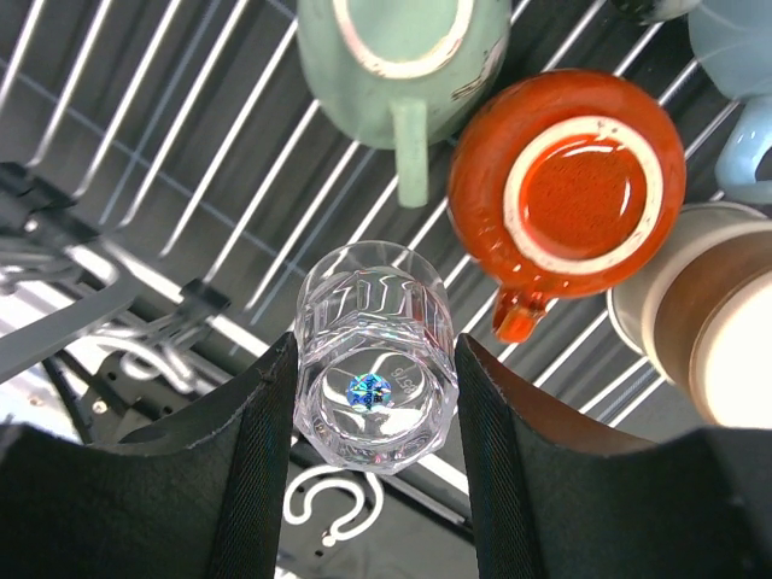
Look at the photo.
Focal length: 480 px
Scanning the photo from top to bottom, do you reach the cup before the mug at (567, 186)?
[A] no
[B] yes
A
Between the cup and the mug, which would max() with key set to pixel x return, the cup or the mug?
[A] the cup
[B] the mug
B
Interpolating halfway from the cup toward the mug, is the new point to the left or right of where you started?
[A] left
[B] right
B
